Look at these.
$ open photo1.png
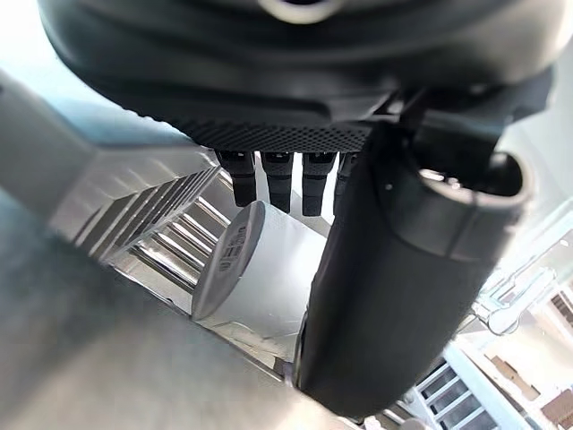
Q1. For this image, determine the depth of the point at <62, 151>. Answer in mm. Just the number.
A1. 68

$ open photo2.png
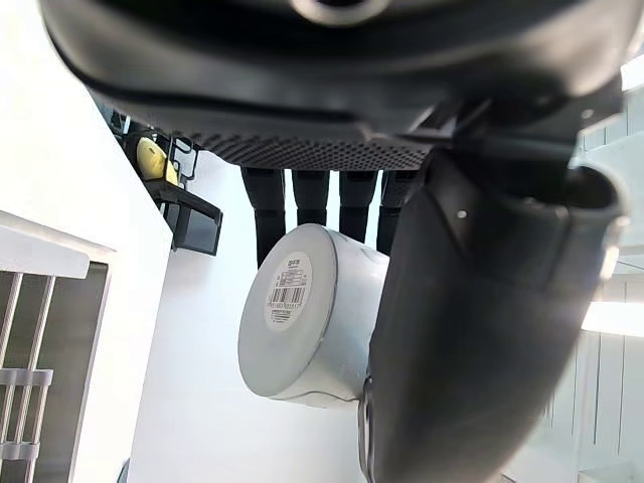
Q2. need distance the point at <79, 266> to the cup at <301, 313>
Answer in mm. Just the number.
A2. 358

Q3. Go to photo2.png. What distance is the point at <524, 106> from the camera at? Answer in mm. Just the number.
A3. 47

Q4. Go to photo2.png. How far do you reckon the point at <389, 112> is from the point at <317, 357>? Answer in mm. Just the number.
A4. 68

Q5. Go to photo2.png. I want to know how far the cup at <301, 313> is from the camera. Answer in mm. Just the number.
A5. 101

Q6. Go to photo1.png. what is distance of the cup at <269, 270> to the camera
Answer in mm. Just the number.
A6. 102

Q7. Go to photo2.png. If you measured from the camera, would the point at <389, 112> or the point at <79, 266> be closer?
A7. point at <389, 112>

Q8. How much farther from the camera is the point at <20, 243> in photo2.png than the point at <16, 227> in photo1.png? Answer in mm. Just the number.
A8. 170

